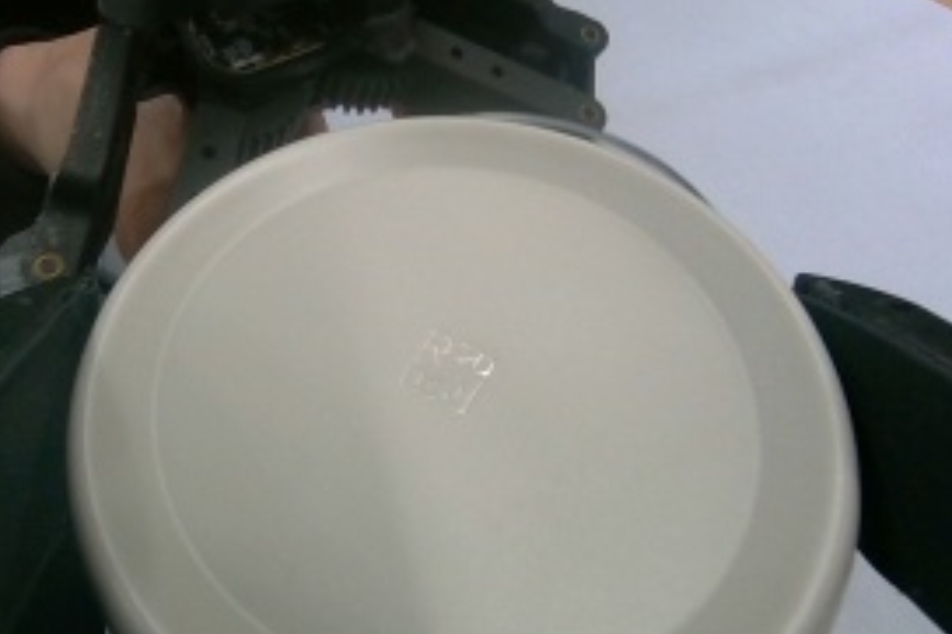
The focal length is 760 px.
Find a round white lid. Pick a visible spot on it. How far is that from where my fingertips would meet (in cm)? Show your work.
Where the fingertips would meet: pixel (429, 310), depth ~ 11.2 cm
Round white lid: pixel (467, 457), depth ~ 7.4 cm
Ahead = object depth - fingertip depth = 7.4 - 11.2 = -3.8 cm
Right of the fingertips ~ 0.1 cm
Down from the fingertips ~ 1.2 cm
Distance = sqrt(ahead**2 + right**2 + down**2) = sqrt((-3.8)**2 + 0.1**2 + 1.2**2) = 4.0 cm
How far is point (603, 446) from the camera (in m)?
0.075
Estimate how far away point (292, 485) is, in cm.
7.2
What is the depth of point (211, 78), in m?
0.152
